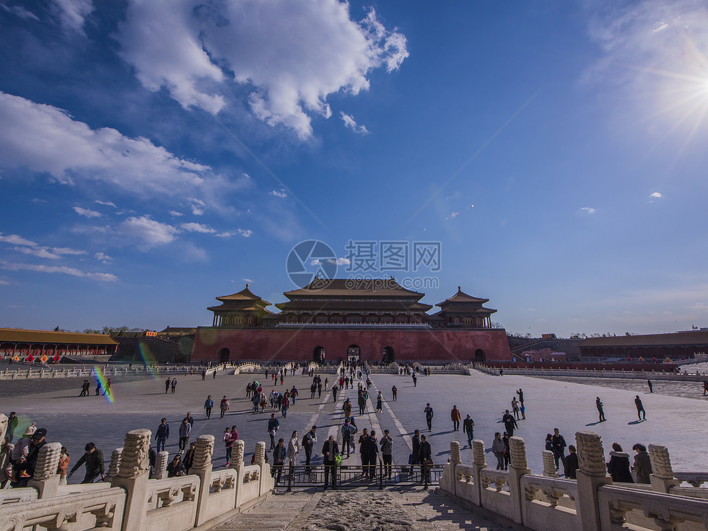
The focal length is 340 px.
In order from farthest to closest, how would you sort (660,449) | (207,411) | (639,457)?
(207,411) > (639,457) > (660,449)

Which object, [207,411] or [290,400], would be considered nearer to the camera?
[207,411]

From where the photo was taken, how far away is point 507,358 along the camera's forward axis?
131ft

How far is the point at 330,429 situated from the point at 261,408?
4.46 m

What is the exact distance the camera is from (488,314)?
43.8 m

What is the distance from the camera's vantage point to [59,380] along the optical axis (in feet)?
73.7

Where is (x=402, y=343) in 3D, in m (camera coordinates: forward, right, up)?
(39.41, 5.61, -9.24)

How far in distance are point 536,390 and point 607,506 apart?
65.0ft

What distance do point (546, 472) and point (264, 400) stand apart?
37.4 feet

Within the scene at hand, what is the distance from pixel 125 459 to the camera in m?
3.26

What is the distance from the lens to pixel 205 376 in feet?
87.6

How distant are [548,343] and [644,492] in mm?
57041

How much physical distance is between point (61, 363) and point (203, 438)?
42.3m

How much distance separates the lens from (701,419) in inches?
464

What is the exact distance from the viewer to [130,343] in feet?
151

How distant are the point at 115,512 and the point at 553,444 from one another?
833cm

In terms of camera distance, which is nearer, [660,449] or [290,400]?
[660,449]

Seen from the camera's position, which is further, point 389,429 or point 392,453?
point 389,429

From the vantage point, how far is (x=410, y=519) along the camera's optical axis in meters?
4.79

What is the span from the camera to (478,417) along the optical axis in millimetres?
12617

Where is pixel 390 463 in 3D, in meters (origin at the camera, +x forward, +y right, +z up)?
(7.91, 0.85, -4.61)

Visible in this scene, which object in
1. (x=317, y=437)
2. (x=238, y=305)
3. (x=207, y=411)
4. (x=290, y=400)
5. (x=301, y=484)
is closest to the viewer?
(x=301, y=484)

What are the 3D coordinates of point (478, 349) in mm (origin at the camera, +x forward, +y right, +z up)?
(39855, 14648, -10033)
